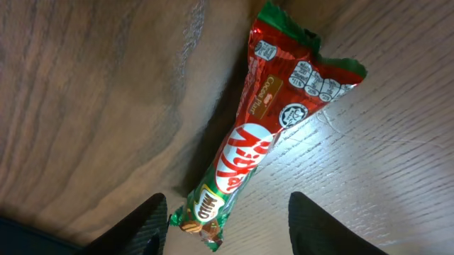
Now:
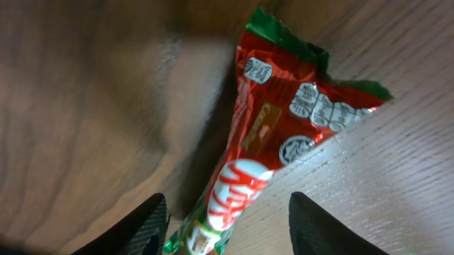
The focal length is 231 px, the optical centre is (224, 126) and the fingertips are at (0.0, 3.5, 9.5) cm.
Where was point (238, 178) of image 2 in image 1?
[245, 140]
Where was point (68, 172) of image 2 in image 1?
[89, 144]
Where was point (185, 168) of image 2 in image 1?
[195, 145]
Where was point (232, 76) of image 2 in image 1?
[243, 59]
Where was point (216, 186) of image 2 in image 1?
[224, 150]
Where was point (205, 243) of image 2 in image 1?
[211, 205]
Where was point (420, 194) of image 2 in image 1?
[401, 178]
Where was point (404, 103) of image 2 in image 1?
[385, 90]
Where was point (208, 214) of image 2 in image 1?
[215, 177]
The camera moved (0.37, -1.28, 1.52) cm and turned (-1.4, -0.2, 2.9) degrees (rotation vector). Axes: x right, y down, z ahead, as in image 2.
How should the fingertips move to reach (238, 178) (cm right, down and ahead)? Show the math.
Same point in image 1: (245, 140)
Lens distortion: small
Without the rotation = (245, 140) rotated by (1.4, 0.2, -2.9) degrees = (246, 133)
Parallax in y = 133 - 178 = -45 px
Pixels from centre = 133 - 126 = 7 px
Depth = (focal length × move down - pixels from centre × move ahead) / parallax = (231 × (-1.28) - 7 × 1.52) / (-45) = (-295.68 - 10.64) / (-45) = -306.32 / (-45) = 6.8 cm
Right of the camera = (x - centre x) × depth / focal length = (238 - 224) × 6.8 / 231 = 0.4 cm
Down from the camera = (y - centre y) × depth / focal length = (178 - 126) × 6.8 / 231 = 1.5 cm
Offset = (right, down, depth) - fingertips = (0.4, 1.5, 6.8) - (0.0, 3.5, 9.5) = (0.4, -2.0, -2.7) cm
Between the fingers? no
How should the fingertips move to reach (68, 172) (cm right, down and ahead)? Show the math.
Same point in image 1: (89, 144)
Lens distortion: small
Without the rotation = (89, 144) rotated by (1.4, 0.2, -2.9) degrees = (91, 145)
Parallax in y = 145 - 172 = -27 px
Pixels from centre = 145 - 126 = 19 px
Depth = (focal length × move down - pixels from centre × move ahead) / parallax = (231 × (-1.28) - 19 × 1.52) / (-27) = (-295.68 - 28.88) / (-27) = -324.56 / (-27) = 12.0 cm
Right of the camera = (x - centre x) × depth / focal length = (68 - 224) × 12.0 / 231 = -8.1 cm
Down from the camera = (y - centre y) × depth / focal length = (172 - 126) × 12.0 / 231 = 2.4 cm
Offset = (right, down, depth) - fingertips = (-8.1, 2.4, 12.0) - (0.0, 3.5, 9.5) = (-8.1, -1.1, 2.5) cm
Between the fingers? no
